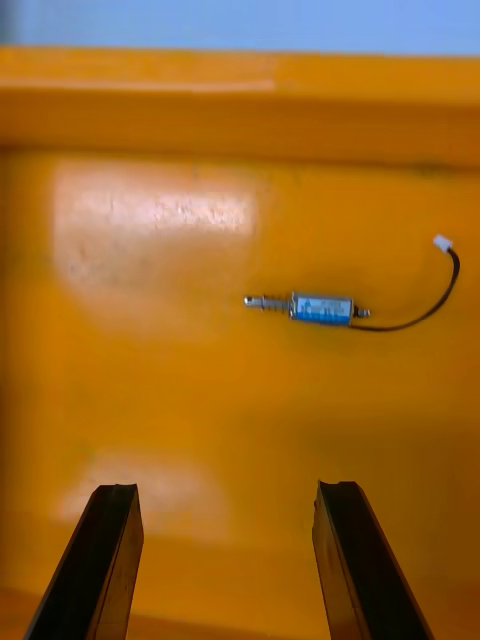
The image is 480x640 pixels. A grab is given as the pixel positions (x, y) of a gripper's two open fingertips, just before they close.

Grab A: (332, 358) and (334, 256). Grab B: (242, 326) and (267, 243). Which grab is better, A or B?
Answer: A

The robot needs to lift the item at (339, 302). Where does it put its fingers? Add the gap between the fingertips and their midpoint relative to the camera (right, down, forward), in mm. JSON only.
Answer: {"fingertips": [[313, 341], [324, 273]], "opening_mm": 36, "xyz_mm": [45, -1, 200]}

